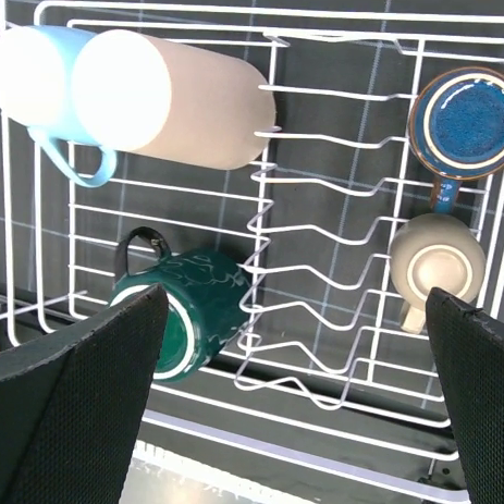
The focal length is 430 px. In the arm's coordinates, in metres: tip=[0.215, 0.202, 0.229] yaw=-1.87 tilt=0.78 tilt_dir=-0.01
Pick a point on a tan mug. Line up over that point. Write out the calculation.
Tan mug: at (435, 252)
Going straight down, the gripper lands at: (370, 235)
Error right in the picture ≈ 0.051 m
Error up in the picture ≈ -0.001 m
Picture right, in the arm's axes = (cos(yaw), sin(yaw)) = (cos(-1.87), sin(-1.87)) = (-0.295, -0.956)
Picture up, in the arm's axes = (-sin(yaw), cos(yaw)) = (0.956, -0.295)
Move = error right · picture right + error up · picture up = 0.051 · (-0.295, -0.956) + (-0.001) · (0.956, -0.295) = (-0.016, -0.048) m
Target = tip + move = (0.215, 0.202) + (-0.016, -0.048) = (0.199, 0.154) m
Length of the move = √((-0.016)² + (-0.048)²) = 0.051 m
Lined up before the move (within 0.02 m)? 0.051 ≥ 0.02, so no
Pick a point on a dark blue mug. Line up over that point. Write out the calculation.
Dark blue mug: at (467, 121)
Going straight down, the gripper lands at: (370, 235)
Error right in the picture ≈ 0.063 m
Error up in the picture ≈ 0.075 m
Picture right, in the arm's axes = (cos(yaw), sin(yaw)) = (cos(-1.87), sin(-1.87)) = (-0.295, -0.956)
Picture up, in the arm's axes = (-sin(yaw), cos(yaw)) = (0.956, -0.295)
Move = error right · picture right + error up · picture up = 0.063 · (-0.295, -0.956) + 0.075 · (0.956, -0.295) = (0.053, -0.082) m
Target = tip + move = (0.215, 0.202) + (0.053, -0.082) = (0.268, 0.120) m
Length of the move = √(0.053² + (-0.082)²) = 0.098 m
Lined up before the move (within 0.02 m)? 0.098 ≥ 0.02, so no
